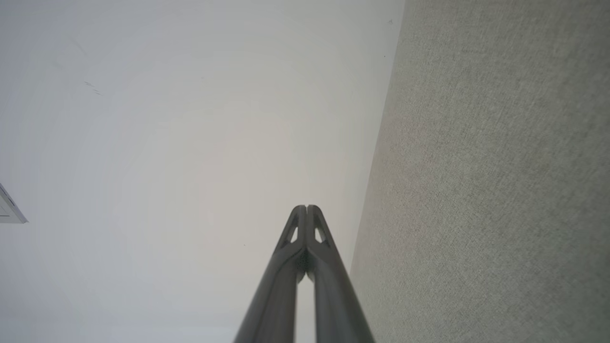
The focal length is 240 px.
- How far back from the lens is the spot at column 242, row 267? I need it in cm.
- 76 cm from the camera.
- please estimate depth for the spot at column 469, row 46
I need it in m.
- Roughly 0.17 m from the viewpoint.
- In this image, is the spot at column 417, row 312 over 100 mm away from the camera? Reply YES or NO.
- YES
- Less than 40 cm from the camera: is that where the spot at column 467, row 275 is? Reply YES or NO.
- YES
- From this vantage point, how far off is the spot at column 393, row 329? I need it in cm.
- It's about 29 cm away.
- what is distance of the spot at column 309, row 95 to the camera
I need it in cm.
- I'd estimate 56 cm.
